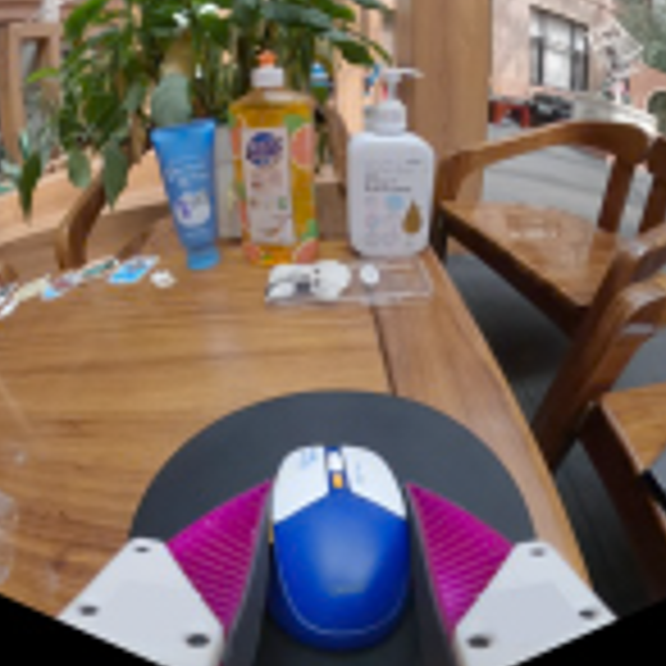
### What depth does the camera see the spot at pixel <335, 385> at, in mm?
The camera is separated from the spot at pixel <335, 385> by 270 mm.

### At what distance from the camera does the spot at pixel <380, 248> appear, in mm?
The camera sees the spot at pixel <380, 248> at a depth of 403 mm.

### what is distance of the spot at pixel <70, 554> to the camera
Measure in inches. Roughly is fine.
Looking through the camera, the spot at pixel <70, 554> is about 6 in away.

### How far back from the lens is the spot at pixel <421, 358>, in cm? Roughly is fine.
The spot at pixel <421, 358> is at a depth of 29 cm.

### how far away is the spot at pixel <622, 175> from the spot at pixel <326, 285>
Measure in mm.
Going straight from the spot at pixel <326, 285> to the spot at pixel <622, 175> covers 1109 mm.

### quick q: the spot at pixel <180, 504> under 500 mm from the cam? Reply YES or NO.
YES.

